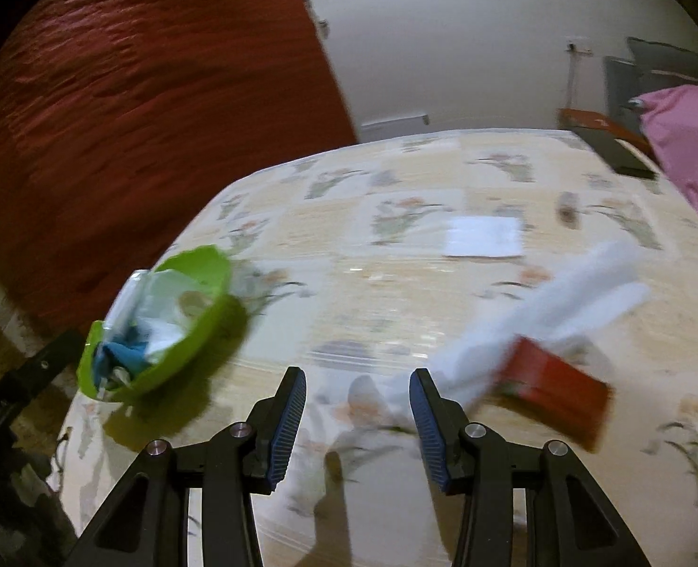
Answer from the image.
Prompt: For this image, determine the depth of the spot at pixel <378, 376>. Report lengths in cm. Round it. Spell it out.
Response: Sixteen centimetres

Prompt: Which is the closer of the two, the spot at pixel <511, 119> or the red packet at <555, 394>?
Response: The red packet at <555, 394>

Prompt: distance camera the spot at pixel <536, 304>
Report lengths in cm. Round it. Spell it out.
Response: Fourteen centimetres

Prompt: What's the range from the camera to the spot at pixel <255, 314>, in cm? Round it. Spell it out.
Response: Twenty-three centimetres

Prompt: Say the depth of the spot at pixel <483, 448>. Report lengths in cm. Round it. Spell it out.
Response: Six centimetres

